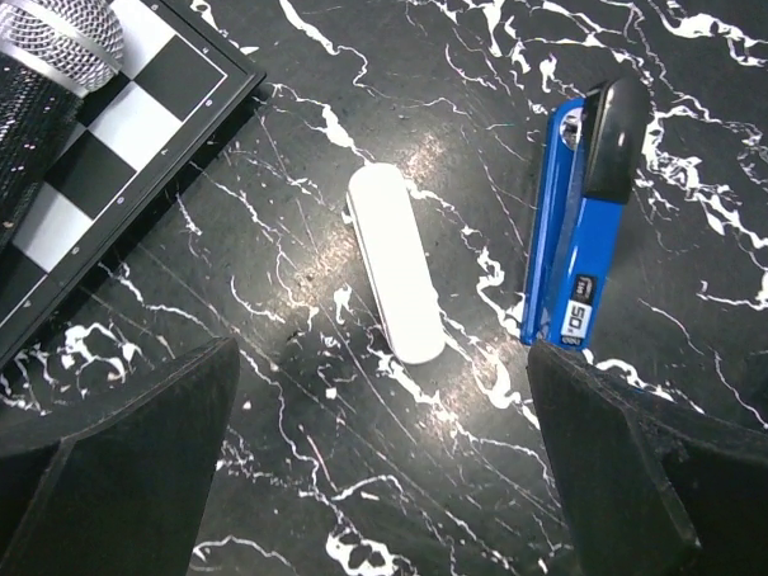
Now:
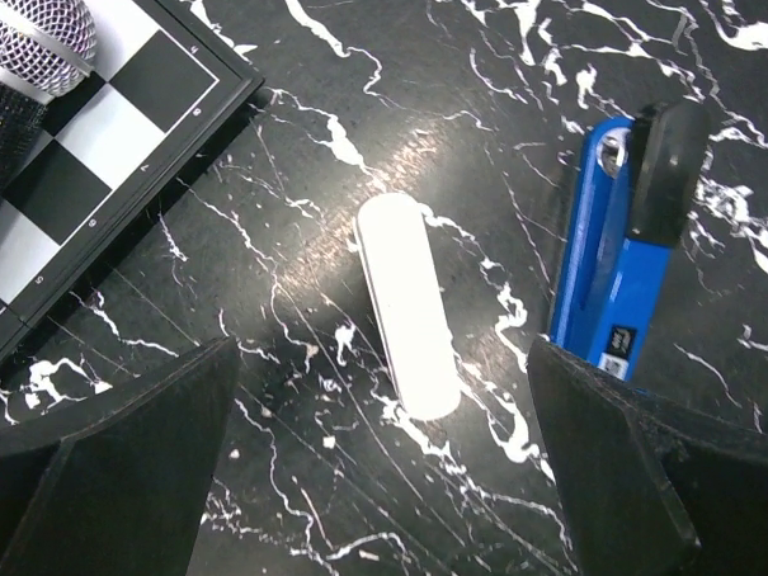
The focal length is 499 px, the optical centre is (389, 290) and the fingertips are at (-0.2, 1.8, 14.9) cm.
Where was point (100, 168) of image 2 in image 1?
[126, 153]
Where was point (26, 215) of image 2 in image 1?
[63, 194]
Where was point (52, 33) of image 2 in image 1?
[90, 36]
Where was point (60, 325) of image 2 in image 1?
[91, 293]
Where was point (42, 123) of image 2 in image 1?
[78, 115]
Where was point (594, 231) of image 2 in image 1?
[559, 197]
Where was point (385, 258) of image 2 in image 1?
[374, 220]
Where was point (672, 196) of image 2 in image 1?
[620, 158]
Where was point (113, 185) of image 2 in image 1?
[138, 168]
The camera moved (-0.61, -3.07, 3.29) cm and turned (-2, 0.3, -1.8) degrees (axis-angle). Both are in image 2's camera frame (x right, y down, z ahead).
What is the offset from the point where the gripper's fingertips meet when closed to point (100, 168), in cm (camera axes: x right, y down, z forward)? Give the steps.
In image 1: (126, 153)
Lens distortion: small
Corrected for the turn = (126, 153) rotated by (2, -0.3, 1.8) degrees = (125, 125)
Disparity in y = 125 - 168 = -43 px
Pixels from centre = 125 - 290 = -165 px
Depth = (focal length × move down - pixels from centre × move ahead) / disparity = (499 × (-3.07) - (-165) × 3.29) / (-43) = (-1531.93 - (-542.85)) / (-43) = -989.08 / (-43) = 23.0 cm
Right of the camera ≈ -13.5 cm
Down from the camera ≈ -5.7 cm
From the fingertips = (right, down, depth) - fingertips = (-13.5, -5.7, 23.0) - (-0.2, 1.8, 14.9) = (-13.3, -7.5, 8.1) cm
Between the fingers? no
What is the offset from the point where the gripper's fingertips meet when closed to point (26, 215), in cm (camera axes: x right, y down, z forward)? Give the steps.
In image 1: (63, 194)
Lens distortion: small
Corrected for the turn = (63, 194) rotated by (2, -0.3, 1.8) degrees = (60, 165)
Disparity in y = 165 - 215 = -50 px
Pixels from centre = 165 - 290 = -125 px
Depth = (focal length × move down - pixels from centre × move ahead) / disparity = (499 × (-3.07) - (-125) × 3.29) / (-50) = (-1531.93 - (-411.25)) / (-50) = -1120.68 / (-50) = 22.4 cm
Right of the camera ≈ -16.6 cm
Down from the camera ≈ -3.5 cm
From the fingertips = (right, down, depth) - fingertips = (-16.6, -3.5, 22.4) - (-0.2, 1.8, 14.9) = (-16.4, -5.3, 7.5) cm
Between the fingers? no
